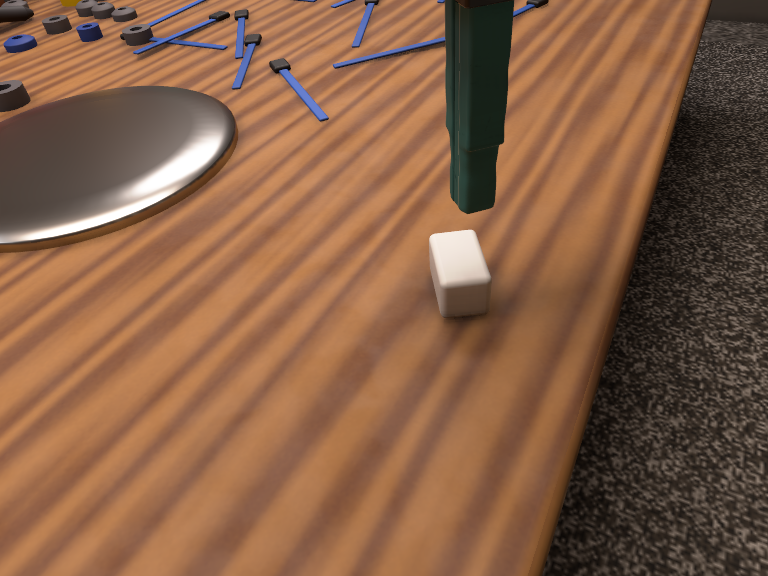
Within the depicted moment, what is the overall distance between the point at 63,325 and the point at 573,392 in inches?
12.33

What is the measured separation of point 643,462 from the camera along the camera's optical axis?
1045 mm

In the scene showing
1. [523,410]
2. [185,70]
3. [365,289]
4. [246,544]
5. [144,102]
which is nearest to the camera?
[246,544]

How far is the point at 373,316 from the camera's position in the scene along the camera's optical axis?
13.50 inches

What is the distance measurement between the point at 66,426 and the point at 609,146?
0.44 metres

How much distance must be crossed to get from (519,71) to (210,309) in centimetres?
42.1

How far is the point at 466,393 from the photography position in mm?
295

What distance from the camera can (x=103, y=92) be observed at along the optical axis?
604 millimetres

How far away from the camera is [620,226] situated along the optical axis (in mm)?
388

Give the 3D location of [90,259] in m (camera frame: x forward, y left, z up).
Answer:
(0.409, 0.214, 0.021)

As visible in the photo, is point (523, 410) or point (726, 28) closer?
point (523, 410)

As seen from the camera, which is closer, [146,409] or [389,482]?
[389,482]

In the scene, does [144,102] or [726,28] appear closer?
[144,102]

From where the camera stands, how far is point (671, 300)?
134.2 cm

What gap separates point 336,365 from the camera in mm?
317

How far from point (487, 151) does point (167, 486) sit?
220mm

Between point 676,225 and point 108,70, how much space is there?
1434 millimetres

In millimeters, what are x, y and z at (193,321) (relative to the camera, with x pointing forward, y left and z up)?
(353, 120, -21)

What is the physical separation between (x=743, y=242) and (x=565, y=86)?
1.20 metres

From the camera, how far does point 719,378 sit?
45.99 inches

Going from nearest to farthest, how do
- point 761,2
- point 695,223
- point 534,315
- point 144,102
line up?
point 534,315, point 144,102, point 695,223, point 761,2

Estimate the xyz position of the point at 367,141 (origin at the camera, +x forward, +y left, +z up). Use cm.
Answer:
(50.6, 1.5, 13.2)

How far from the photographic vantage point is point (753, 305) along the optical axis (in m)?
1.31
